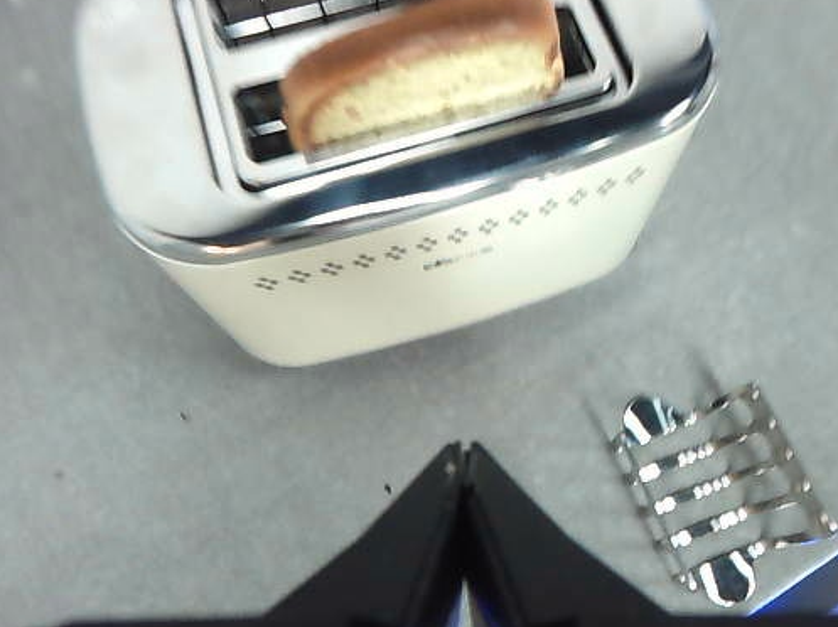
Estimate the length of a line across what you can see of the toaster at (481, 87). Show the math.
Physical size: about 24.1 cm
Endpoints: (101, 183), (713, 30)
Size in the image = sqrt((713 - 101)^2 + (183 - 30)^2) = 631 px
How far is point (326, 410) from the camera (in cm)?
43.9
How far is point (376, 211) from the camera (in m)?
0.279
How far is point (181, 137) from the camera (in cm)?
28.3
